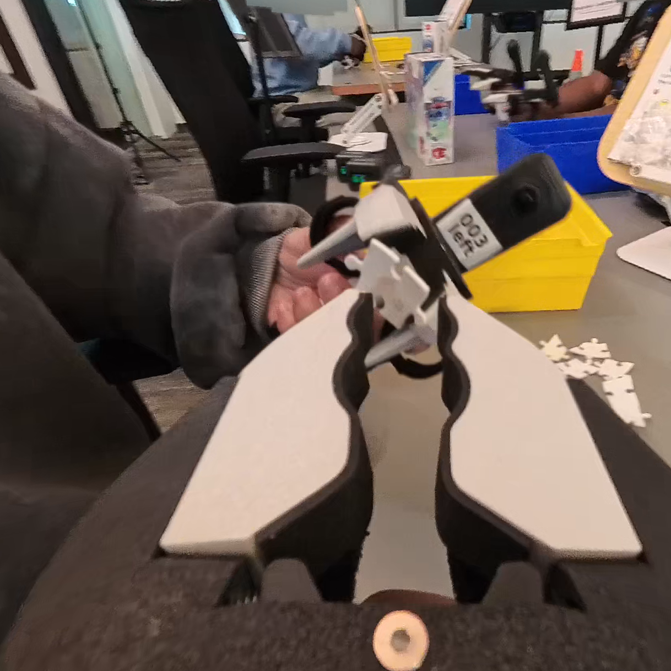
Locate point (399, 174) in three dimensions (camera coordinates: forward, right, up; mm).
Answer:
(854, 133, 316)

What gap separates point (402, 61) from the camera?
7.892ft

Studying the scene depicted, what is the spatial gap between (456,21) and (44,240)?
85.24 inches

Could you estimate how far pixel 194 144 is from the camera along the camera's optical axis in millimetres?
4432

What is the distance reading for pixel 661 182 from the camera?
456mm

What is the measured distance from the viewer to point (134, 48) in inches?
175.77

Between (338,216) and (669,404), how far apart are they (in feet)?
1.16

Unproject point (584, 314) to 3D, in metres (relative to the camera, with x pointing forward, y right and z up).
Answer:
(0.486, 0.300, 0.026)

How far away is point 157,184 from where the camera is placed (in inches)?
139.18

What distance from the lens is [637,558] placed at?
0.06 metres

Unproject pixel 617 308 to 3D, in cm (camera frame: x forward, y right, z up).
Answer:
(48.8, 34.5, 3.4)

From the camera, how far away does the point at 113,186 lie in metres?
0.38

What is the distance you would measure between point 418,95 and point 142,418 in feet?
3.04

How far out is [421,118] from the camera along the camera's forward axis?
1042 millimetres

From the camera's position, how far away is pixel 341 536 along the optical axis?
0.07m
